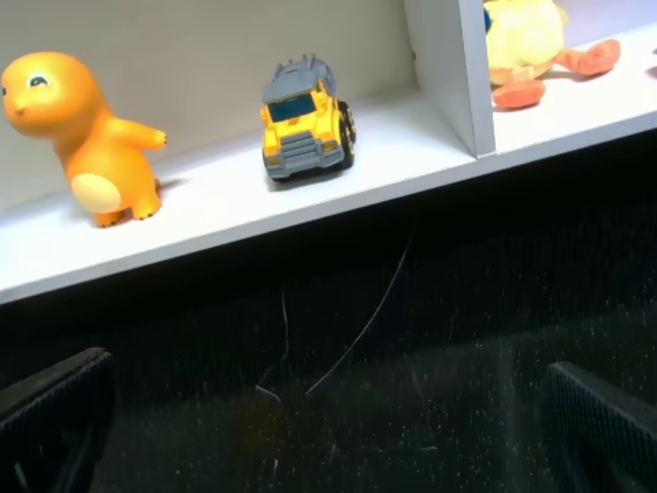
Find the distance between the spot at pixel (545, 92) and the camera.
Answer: roughly 13.0 in
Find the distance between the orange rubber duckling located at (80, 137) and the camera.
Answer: roughly 12.4 in
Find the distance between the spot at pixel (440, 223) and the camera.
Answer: roughly 15.5 in
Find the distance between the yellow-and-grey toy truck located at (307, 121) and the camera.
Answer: roughly 11.8 in
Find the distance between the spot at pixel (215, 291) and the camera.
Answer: roughly 15.9 in
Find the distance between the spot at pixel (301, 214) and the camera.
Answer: roughly 11.8 in
